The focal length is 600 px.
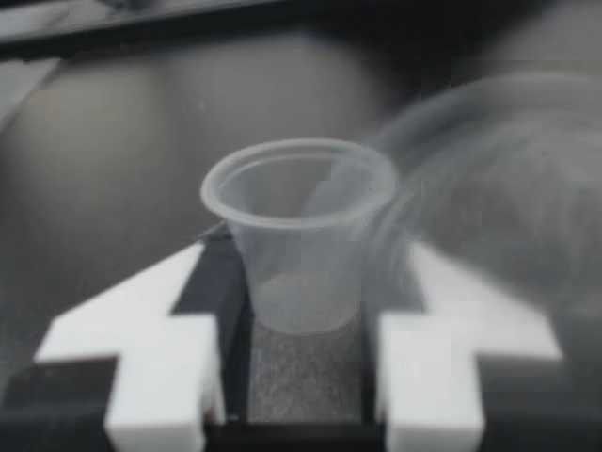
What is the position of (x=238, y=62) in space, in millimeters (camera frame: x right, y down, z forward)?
(-46, -132, 460)

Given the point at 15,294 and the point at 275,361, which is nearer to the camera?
the point at 275,361

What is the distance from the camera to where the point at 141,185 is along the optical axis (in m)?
0.33

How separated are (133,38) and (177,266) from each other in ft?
1.66

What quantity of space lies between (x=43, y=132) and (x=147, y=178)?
132mm

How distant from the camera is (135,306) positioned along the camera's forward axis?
0.07 metres

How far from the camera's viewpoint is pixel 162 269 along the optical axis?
0.09 meters

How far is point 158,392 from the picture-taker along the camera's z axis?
6.1cm

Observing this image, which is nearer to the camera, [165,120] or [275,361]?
[275,361]

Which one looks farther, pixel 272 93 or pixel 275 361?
pixel 272 93

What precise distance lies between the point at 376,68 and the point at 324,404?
0.27 metres

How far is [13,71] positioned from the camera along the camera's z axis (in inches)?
21.70

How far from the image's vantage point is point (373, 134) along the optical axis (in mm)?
333

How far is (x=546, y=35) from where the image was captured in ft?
1.30

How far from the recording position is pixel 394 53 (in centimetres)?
42.0

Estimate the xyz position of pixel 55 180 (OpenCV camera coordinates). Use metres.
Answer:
(-0.146, -0.033, 0.360)

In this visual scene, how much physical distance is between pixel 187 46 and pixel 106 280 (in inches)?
11.94

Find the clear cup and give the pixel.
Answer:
[300,235]
